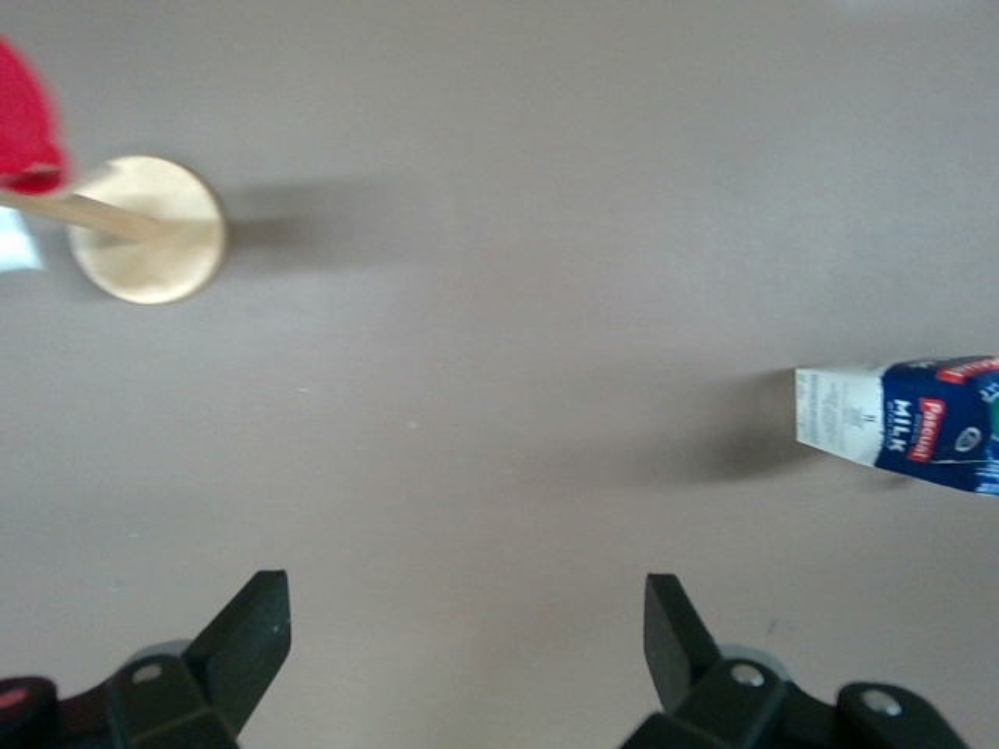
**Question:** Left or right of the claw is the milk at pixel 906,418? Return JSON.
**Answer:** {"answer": "right"}

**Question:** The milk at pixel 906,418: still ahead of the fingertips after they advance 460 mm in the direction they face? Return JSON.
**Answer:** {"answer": false}

